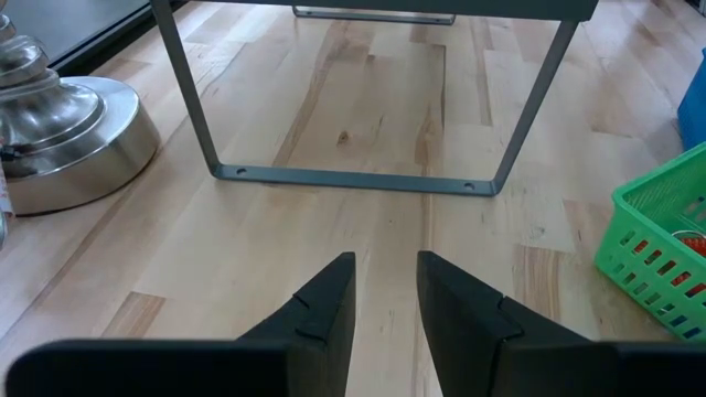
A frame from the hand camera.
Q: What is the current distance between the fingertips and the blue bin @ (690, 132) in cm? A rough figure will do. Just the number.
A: 34
